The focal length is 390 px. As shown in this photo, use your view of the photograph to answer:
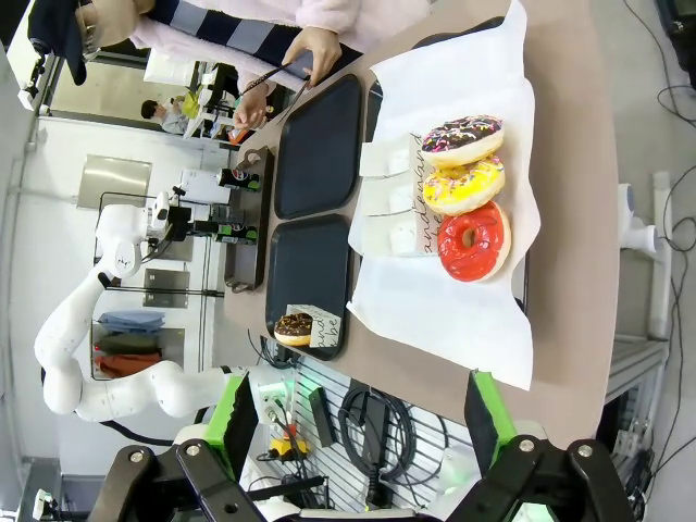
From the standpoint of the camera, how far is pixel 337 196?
71.6 centimetres

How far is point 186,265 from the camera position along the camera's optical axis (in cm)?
345.7

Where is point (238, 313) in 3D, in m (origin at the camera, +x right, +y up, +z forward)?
(-0.324, -0.132, 1.123)

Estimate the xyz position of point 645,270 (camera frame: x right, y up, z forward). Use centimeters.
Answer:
(89.2, -0.4, 94.8)

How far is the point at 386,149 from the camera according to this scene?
0.534 m

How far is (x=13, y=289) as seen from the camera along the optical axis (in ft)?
8.981

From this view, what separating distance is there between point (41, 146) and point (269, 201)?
347.4 centimetres

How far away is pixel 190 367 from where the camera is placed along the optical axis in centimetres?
347.2

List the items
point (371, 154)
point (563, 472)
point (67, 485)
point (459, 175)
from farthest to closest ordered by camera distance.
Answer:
point (67, 485) > point (371, 154) > point (459, 175) > point (563, 472)

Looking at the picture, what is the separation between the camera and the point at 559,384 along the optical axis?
0.349 m

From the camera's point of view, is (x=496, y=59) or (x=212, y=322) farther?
(x=212, y=322)

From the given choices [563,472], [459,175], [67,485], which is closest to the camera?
[563,472]

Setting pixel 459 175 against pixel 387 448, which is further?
pixel 387 448

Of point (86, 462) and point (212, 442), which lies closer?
point (212, 442)

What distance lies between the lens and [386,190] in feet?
1.739

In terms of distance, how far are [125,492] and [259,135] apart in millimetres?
1169

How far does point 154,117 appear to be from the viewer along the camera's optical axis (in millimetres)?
3272

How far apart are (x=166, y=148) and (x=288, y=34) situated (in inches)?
129.83

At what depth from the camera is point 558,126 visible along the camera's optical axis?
364mm

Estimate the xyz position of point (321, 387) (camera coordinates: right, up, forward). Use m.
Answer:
(-0.072, -0.312, 1.000)

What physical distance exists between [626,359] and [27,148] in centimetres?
446.4

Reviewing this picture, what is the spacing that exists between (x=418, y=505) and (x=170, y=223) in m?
0.847

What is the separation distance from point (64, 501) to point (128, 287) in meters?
2.195
